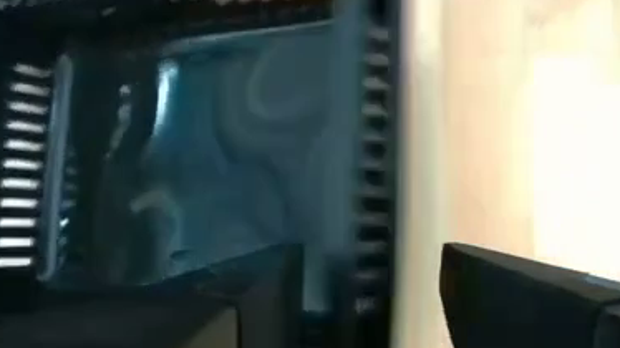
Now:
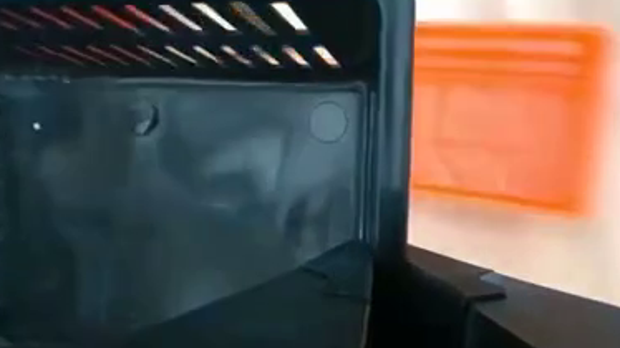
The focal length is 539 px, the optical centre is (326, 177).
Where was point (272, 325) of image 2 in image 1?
on the gripper
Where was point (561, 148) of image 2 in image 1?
out of view
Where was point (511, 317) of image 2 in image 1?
on the gripper
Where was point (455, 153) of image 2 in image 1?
out of view
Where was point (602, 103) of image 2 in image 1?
out of view
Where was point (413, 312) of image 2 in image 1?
on the gripper
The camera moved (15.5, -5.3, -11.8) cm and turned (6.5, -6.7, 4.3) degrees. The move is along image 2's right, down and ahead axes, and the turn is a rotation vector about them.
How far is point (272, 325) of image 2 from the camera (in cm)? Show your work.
Match in image 1: it moves with the camera, so can't triangulate
Depth ≈ 5.4 cm
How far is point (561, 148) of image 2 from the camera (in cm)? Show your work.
Match in image 1: out of view, so can't triangulate
Depth ≈ 34.6 cm
